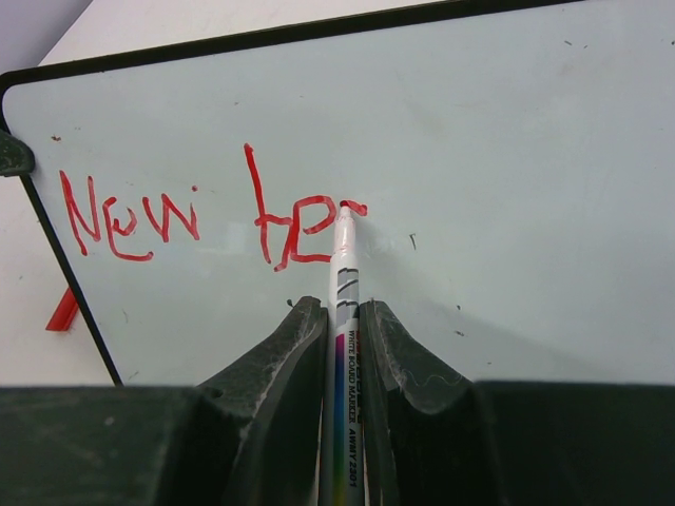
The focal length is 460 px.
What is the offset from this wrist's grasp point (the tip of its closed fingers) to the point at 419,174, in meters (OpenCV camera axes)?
(0.030, -0.048, 0.025)

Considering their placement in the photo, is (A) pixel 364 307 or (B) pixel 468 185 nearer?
(A) pixel 364 307

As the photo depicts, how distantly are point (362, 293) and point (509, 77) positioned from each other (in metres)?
0.106

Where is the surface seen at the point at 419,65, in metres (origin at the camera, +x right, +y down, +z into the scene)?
(0.028, -0.064, 0.156)

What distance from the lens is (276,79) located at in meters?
0.172

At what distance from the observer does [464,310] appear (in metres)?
0.197

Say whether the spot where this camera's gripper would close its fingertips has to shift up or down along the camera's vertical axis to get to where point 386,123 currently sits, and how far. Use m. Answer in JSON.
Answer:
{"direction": "up", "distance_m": 0.066}

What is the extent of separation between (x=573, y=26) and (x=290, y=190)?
0.116 m

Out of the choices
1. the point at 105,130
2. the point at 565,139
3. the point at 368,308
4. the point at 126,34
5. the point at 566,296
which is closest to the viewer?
the point at 368,308

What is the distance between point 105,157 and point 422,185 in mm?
144

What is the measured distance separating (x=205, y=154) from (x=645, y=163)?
0.168 m

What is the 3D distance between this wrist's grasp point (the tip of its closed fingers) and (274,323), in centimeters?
8.9

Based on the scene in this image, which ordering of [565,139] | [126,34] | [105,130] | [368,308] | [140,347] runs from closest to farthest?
[368,308]
[565,139]
[105,130]
[140,347]
[126,34]

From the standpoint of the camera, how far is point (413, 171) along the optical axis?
174 millimetres

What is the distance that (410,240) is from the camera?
188 mm

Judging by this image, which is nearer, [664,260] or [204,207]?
[664,260]

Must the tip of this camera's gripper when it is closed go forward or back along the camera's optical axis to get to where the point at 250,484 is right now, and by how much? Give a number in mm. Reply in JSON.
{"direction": "back", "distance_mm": 97}

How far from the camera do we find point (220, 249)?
0.714ft

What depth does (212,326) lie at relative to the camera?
0.243 meters

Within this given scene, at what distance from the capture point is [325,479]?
103 millimetres

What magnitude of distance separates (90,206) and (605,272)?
23.4 cm

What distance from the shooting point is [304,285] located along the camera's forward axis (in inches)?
8.43

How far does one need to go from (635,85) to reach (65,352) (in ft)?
1.331

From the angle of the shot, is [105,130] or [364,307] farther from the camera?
[105,130]

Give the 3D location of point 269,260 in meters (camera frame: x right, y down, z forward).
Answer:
(-0.031, 0.004, 0.213)

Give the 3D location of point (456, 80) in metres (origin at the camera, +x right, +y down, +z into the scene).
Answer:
(0.041, -0.059, 0.155)

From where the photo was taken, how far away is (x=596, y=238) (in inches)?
6.59
